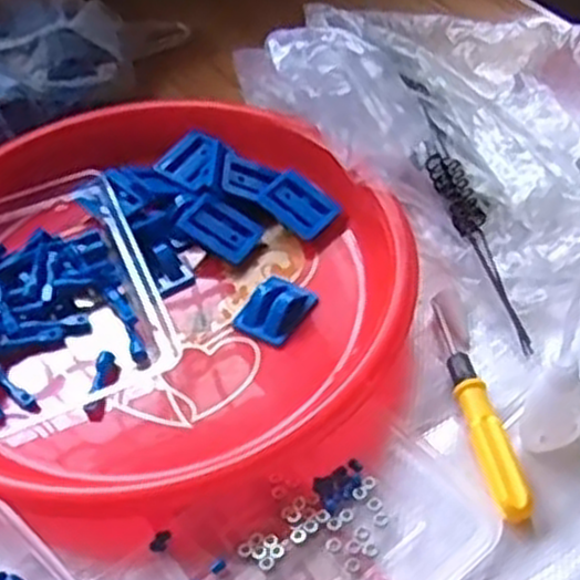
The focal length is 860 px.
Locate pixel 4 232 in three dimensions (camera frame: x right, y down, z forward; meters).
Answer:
(-0.171, -0.032, 0.556)

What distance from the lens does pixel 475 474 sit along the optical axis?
0.424 meters

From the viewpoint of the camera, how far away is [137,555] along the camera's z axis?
41.8 cm

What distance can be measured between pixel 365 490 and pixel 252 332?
0.123 metres

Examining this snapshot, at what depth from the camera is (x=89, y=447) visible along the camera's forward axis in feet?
1.492

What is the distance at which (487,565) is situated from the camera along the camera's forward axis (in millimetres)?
391

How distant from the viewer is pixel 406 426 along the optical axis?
44.6cm

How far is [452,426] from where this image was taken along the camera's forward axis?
1.471 ft

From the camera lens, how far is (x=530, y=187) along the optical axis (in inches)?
19.62

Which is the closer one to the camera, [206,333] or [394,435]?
[394,435]

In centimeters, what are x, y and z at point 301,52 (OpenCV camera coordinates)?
(0.8, -12.6, 48.5)

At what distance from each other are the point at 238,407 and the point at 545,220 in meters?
0.206

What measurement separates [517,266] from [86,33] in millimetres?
353

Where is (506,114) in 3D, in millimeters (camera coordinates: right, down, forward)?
(138, -110, 550)

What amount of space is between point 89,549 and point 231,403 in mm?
106

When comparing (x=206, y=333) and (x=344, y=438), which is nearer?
(x=344, y=438)

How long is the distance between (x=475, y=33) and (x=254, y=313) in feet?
0.829

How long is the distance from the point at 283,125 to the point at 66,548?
0.299 m

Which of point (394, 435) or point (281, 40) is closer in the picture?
point (394, 435)

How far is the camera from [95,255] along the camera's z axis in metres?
0.553

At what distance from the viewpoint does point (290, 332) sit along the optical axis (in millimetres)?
498
